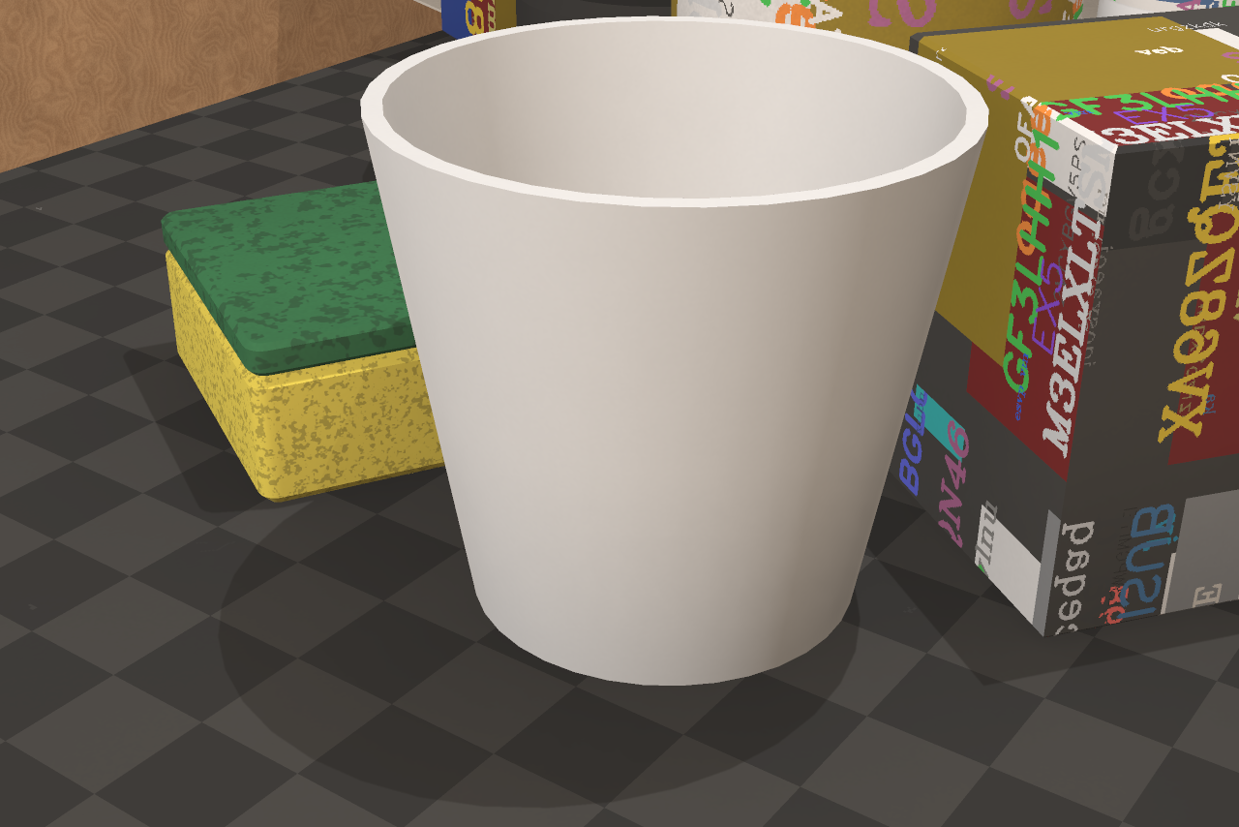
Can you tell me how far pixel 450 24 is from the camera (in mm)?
554

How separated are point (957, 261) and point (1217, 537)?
5.8 centimetres

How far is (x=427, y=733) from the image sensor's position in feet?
0.784

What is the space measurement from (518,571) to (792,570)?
0.130 ft

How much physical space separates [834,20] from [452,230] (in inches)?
5.54

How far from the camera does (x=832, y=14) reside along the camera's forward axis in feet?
1.080

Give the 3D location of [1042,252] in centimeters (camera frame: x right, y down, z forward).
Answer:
(6.0, -2.3, 24.3)

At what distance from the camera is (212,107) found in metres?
0.492

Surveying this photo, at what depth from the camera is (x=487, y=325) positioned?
0.221 m

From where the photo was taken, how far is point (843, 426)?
23.0 centimetres

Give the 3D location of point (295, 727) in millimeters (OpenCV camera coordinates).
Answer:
(-46, 44, 240)

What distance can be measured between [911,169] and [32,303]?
0.226m

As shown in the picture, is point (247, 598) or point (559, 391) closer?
point (559, 391)

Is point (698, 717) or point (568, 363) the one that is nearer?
point (568, 363)

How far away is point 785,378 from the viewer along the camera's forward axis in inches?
8.61

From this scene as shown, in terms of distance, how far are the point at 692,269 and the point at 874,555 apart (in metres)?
0.092

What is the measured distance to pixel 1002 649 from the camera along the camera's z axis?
0.846ft

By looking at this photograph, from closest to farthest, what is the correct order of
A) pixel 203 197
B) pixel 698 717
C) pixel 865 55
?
pixel 698 717 → pixel 865 55 → pixel 203 197

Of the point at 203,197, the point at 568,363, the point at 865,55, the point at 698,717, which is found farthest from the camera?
the point at 203,197

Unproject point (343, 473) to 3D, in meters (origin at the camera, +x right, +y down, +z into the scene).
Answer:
(-0.048, 0.010, 0.296)

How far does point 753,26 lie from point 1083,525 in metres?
0.094

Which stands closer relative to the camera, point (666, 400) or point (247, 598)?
point (666, 400)

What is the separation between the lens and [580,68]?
10.83 inches
